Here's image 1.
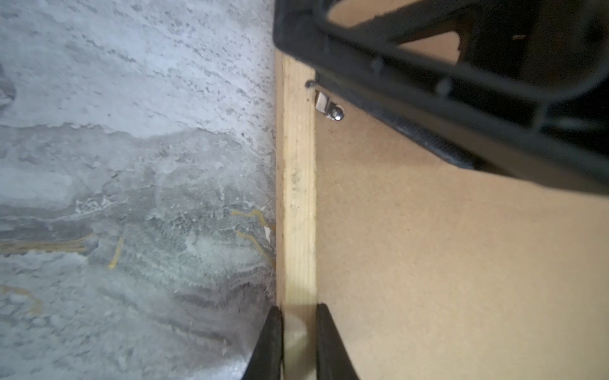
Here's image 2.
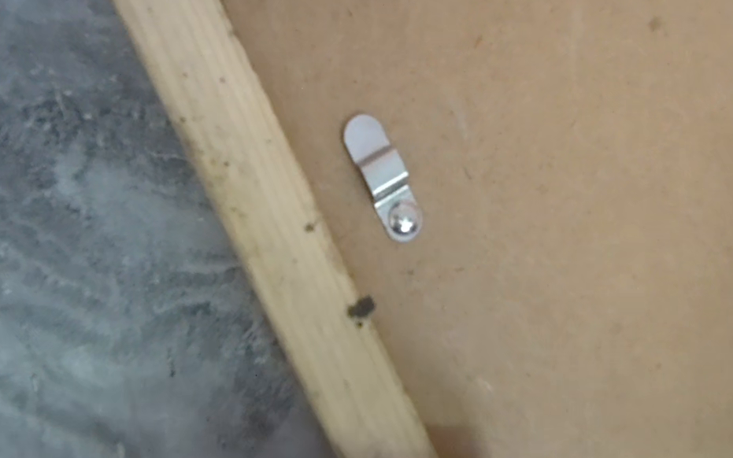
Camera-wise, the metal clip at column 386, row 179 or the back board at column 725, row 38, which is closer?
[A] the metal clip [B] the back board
A

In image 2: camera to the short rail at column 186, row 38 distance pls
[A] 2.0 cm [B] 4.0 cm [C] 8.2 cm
C

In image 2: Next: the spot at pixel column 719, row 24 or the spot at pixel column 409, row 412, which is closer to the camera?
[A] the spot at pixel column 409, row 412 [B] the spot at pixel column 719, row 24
A

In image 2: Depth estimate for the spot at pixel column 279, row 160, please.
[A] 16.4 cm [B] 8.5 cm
B

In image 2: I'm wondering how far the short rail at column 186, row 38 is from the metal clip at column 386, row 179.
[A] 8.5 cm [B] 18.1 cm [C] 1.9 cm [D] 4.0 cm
D

